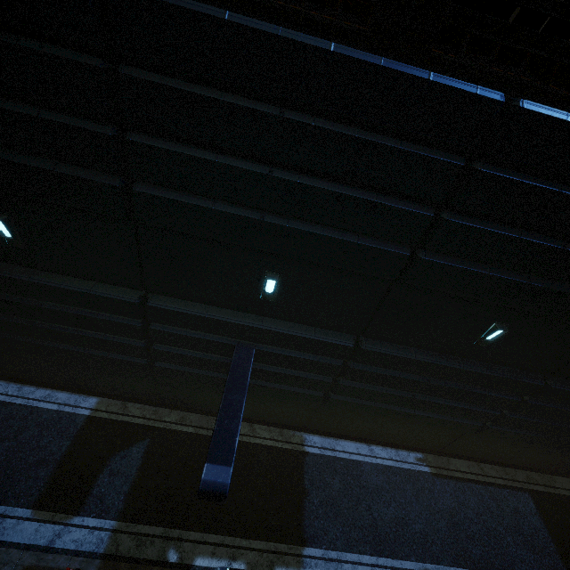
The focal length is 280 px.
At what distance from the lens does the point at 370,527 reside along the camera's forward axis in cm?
982

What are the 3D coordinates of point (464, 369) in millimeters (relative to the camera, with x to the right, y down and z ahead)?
(5239, 2457, 8320)

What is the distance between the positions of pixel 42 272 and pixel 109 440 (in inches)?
250

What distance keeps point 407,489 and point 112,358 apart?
11.8 meters

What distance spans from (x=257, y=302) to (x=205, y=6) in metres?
5.58

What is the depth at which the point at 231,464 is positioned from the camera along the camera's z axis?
5.98 m

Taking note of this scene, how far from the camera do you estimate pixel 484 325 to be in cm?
745

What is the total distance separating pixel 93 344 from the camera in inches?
346

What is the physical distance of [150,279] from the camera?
7.23 metres

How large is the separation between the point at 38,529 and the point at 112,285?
732 cm

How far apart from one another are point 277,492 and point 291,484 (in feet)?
1.91

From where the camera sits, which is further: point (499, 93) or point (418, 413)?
point (418, 413)

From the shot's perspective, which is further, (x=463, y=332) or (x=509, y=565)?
(x=509, y=565)

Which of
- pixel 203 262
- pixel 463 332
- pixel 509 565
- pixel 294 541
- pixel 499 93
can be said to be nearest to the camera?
pixel 499 93

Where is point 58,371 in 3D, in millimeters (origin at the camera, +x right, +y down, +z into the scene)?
(-8251, 3161, 10375)

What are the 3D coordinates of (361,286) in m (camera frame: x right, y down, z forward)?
(1.85, 0.03, 6.91)

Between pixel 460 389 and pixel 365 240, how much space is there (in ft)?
21.3

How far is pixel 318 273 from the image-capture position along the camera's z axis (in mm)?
6762

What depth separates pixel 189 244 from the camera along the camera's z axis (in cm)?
649

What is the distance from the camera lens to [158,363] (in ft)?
30.6

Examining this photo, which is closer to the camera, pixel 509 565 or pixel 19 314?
pixel 19 314

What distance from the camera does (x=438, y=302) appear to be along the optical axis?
23.2 feet

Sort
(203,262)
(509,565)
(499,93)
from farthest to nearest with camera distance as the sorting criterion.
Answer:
(509,565) → (203,262) → (499,93)
